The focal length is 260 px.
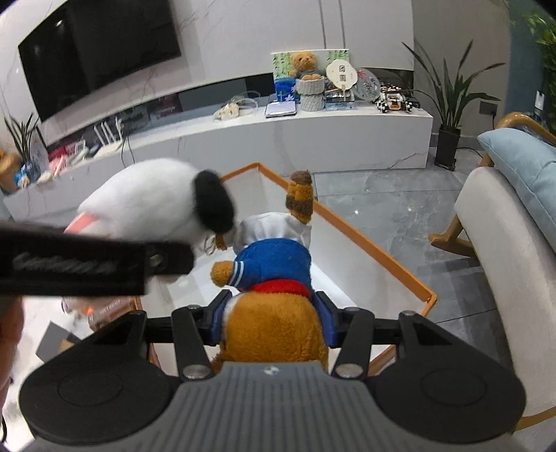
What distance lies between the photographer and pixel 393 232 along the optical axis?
918 millimetres

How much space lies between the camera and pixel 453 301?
660 millimetres

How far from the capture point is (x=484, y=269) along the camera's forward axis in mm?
441

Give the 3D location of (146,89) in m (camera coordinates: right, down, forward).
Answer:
(-0.732, -0.834, 1.205)

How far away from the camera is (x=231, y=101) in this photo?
1307 mm

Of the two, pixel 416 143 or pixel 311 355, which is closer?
pixel 311 355

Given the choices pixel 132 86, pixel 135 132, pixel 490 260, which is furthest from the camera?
pixel 135 132

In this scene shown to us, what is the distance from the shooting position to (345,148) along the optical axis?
3.846 feet

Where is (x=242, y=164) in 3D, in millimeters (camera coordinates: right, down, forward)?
(-151, -344, 1270)

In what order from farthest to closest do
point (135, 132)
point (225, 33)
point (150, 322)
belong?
point (135, 132) → point (225, 33) → point (150, 322)

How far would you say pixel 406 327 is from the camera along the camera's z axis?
0.078 metres

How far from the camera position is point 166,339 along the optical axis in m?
0.083

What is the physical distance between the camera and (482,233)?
45.5cm

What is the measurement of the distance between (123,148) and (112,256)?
148.1 centimetres

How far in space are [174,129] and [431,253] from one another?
1344 millimetres

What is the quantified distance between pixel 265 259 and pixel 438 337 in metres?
0.084

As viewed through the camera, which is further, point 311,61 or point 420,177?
point 420,177

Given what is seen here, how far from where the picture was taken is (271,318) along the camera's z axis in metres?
0.096

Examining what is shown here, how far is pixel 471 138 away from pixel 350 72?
96.9 cm

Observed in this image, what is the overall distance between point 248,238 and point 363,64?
138.2 cm

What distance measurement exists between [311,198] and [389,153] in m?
1.228

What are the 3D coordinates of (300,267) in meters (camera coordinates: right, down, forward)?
(0.013, 0.017, 0.127)

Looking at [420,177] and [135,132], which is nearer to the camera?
[420,177]
